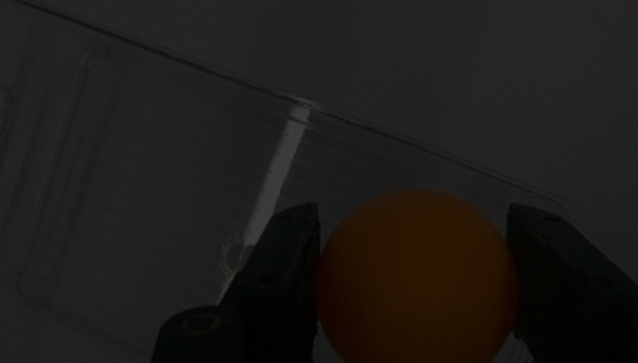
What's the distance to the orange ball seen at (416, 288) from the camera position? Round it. Approximately 0.07 m
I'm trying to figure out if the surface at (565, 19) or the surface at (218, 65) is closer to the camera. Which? The surface at (565, 19)
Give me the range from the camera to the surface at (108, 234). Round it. Approximately 0.28 m
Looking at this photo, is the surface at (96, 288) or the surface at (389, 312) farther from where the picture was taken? The surface at (96, 288)
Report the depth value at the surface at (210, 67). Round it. Approximately 0.26 m
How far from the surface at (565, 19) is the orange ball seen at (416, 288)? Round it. Approximately 0.20 m
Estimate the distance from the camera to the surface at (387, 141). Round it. Approximately 0.23 m
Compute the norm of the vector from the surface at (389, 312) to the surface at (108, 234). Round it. Approximately 0.24 m
